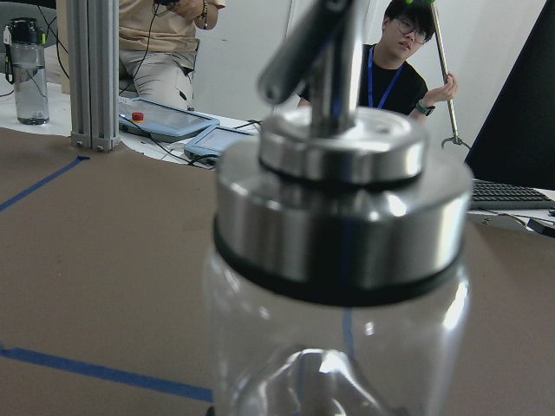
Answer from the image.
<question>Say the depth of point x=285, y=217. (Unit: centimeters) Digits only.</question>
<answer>28.4</answer>
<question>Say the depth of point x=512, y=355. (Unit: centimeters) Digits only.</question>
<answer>37.9</answer>
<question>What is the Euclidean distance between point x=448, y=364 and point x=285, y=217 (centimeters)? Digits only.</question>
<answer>18.5</answer>
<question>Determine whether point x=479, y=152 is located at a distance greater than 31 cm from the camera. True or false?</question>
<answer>true</answer>
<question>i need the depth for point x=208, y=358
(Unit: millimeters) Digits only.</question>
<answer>318</answer>
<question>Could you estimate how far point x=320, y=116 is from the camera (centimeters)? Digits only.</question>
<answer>33.4</answer>
